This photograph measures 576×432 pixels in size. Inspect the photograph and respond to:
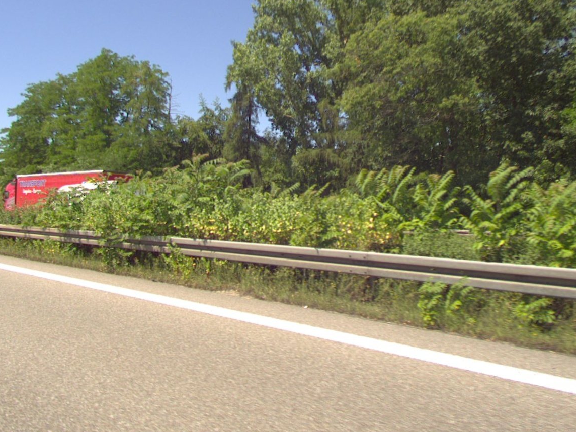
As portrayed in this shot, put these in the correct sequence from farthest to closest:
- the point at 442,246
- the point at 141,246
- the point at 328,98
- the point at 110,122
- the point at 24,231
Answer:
1. the point at 110,122
2. the point at 328,98
3. the point at 24,231
4. the point at 141,246
5. the point at 442,246

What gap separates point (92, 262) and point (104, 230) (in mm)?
1234

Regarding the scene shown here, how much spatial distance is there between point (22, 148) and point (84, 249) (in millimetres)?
60546

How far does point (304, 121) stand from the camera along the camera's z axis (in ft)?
173

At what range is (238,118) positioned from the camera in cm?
5378

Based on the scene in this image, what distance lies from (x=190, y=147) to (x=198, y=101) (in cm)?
553

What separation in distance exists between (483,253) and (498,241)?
0.77 ft

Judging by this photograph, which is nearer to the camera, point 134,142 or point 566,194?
point 566,194

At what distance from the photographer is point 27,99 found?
217 feet

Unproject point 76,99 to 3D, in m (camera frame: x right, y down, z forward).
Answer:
(-26.55, -14.19, 60.79)

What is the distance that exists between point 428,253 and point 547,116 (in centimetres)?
2401

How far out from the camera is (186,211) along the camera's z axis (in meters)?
9.17

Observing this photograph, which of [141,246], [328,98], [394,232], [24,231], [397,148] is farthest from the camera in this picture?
[328,98]

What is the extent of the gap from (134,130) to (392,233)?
5070 cm

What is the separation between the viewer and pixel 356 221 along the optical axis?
303 inches

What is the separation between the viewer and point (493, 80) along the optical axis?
94.2 ft

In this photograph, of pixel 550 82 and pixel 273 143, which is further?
pixel 273 143

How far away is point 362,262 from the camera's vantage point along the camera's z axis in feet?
22.5

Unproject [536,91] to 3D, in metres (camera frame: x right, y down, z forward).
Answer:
(14.79, -7.26, 30.74)

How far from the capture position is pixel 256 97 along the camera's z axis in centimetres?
5464

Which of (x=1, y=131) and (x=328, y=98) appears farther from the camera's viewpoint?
(x=1, y=131)

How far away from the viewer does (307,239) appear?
310 inches

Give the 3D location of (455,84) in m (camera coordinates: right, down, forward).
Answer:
(9.30, -7.18, 28.44)
